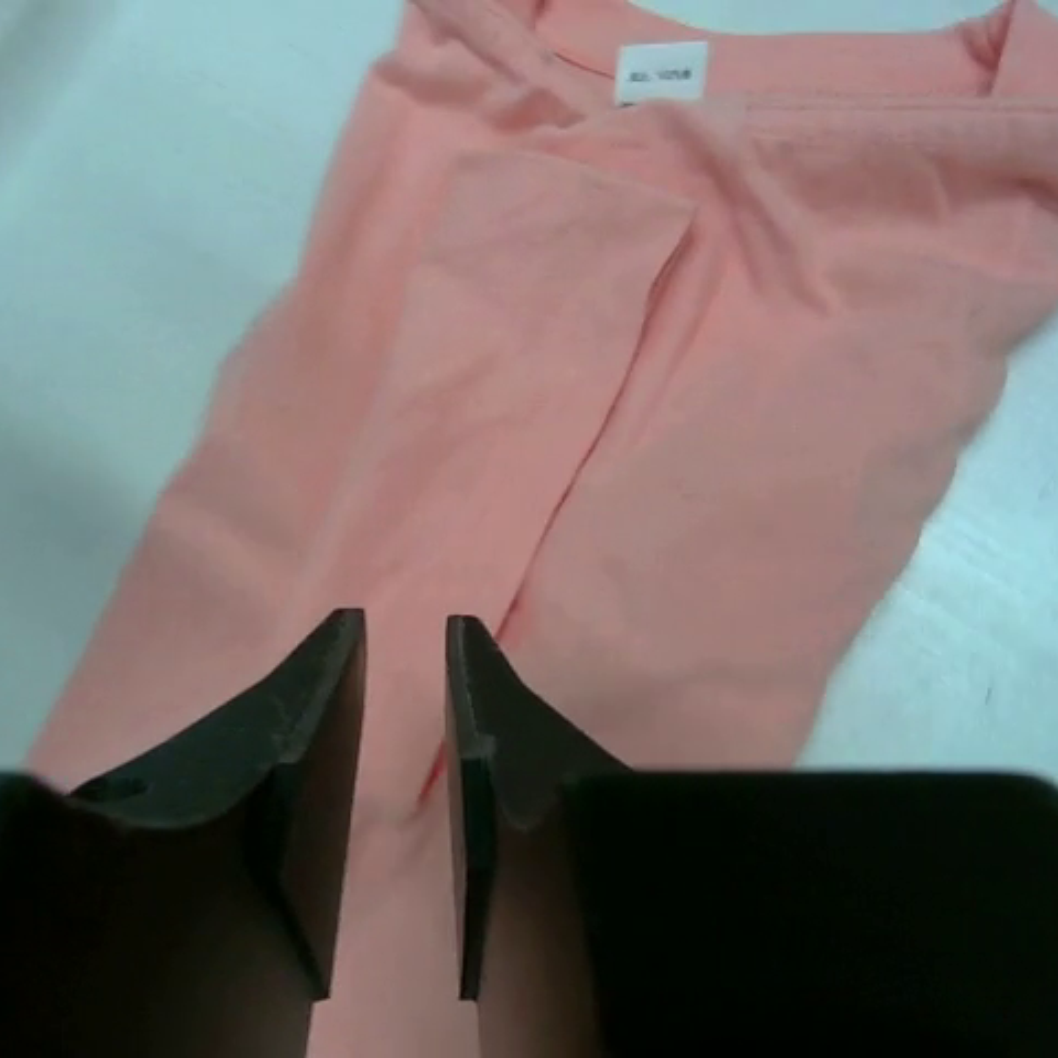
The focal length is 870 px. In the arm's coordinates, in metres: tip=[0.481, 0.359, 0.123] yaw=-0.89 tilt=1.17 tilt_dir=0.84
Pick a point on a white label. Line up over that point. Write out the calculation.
White label: pixel (655, 71)
Spot straight below the gripper: (542, 688)
Gap right in the image ≈ 0.042 m
Gap up in the image ≈ 0.187 m
Image right, in the arm's axes = (cos(yaw), sin(yaw)) = (cos(-0.89), sin(-0.89)) = (0.629, -0.777)
Image up, in the arm's axes = (-sin(yaw), cos(yaw)) = (0.777, 0.629)
Move = gap right × image right + gap up × image up = 0.042 × (0.629, -0.777) + 0.187 × (0.777, 0.629) = (0.172, 0.085) m
Goal = tip + move = (0.481, 0.359) + (0.172, 0.085) = (0.653, 0.444) m
Distance to move = √(0.172² + 0.085²) = 0.192 m
Lined up to begin with (within 0.02 m)? 0.192 ≥ 0.02, so no
